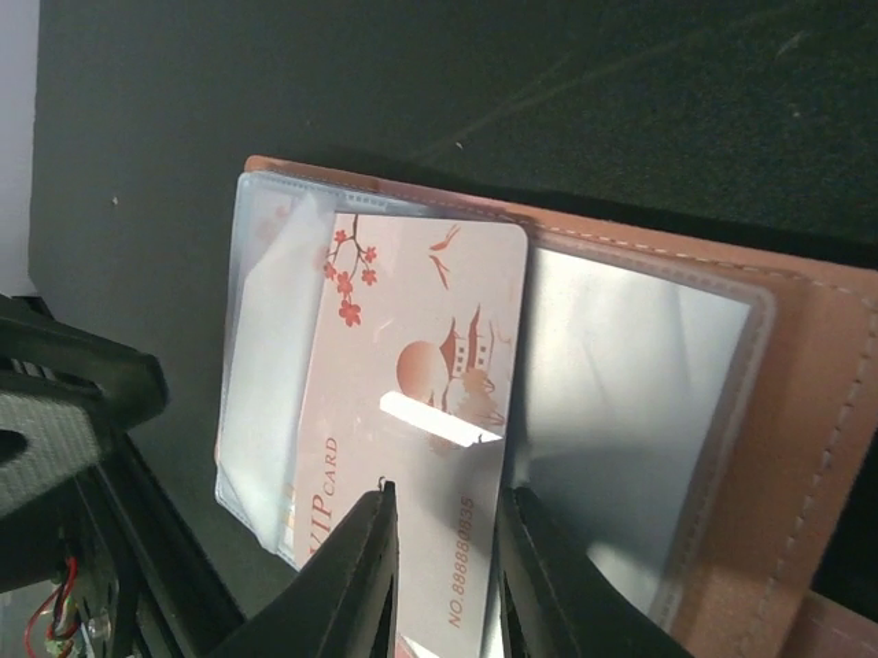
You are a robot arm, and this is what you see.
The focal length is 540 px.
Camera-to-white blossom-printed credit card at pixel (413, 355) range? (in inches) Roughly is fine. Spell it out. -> four inches
